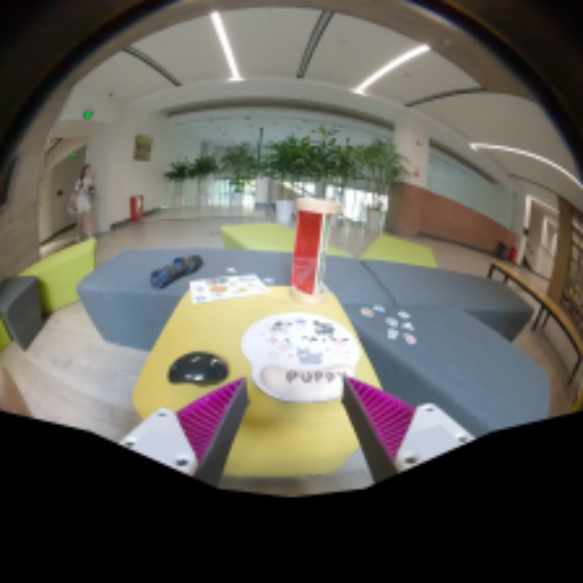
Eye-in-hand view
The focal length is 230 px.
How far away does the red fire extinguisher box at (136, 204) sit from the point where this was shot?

403.7 cm

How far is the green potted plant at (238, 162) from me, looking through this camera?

528.6 cm

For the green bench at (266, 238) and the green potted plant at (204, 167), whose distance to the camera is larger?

The green potted plant

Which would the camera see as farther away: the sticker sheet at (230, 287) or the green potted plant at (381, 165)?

The green potted plant

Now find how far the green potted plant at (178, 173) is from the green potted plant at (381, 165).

518.9 cm

